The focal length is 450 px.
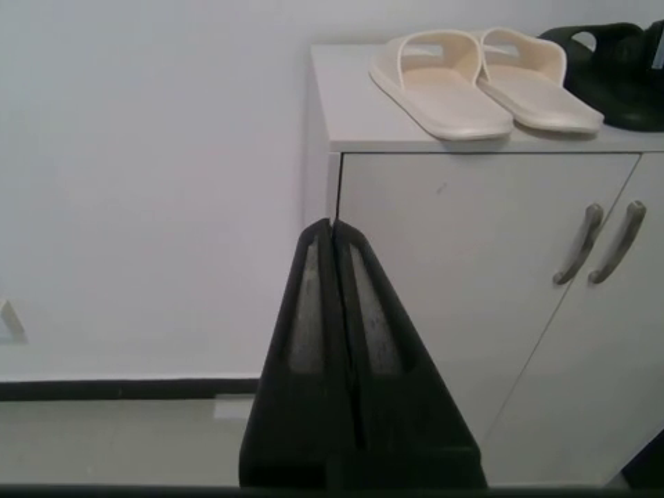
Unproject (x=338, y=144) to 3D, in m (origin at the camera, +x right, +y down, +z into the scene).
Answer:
(0.002, -0.062, 0.272)

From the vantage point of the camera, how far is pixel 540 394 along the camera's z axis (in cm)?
48.6

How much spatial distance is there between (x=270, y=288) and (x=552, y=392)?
36.4cm

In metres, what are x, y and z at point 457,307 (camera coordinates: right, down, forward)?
(0.101, 0.049, 0.382)

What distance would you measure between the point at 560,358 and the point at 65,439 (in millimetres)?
729

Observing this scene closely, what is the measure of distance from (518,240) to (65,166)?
0.473 metres

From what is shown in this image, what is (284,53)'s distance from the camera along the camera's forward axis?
45.4 centimetres

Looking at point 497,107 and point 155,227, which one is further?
point 155,227

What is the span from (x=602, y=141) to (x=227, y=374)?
63.5cm

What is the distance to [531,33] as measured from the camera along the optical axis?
19.16 inches

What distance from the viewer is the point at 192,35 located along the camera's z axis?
43.3 cm

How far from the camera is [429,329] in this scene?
397mm

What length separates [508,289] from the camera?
37.6 centimetres

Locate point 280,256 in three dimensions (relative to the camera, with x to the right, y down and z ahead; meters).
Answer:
(-0.072, 0.010, 0.603)

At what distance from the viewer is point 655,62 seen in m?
0.337

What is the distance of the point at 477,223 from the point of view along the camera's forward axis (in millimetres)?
328

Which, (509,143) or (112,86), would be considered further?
(112,86)

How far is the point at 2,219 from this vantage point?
1.706ft

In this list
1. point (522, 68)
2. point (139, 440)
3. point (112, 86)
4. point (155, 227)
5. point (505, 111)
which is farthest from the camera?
point (139, 440)

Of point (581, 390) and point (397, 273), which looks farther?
point (581, 390)

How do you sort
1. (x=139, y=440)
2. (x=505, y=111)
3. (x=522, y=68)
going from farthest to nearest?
1. (x=139, y=440)
2. (x=522, y=68)
3. (x=505, y=111)

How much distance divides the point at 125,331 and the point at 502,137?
59.4 cm

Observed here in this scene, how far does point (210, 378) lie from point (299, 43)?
54.5cm
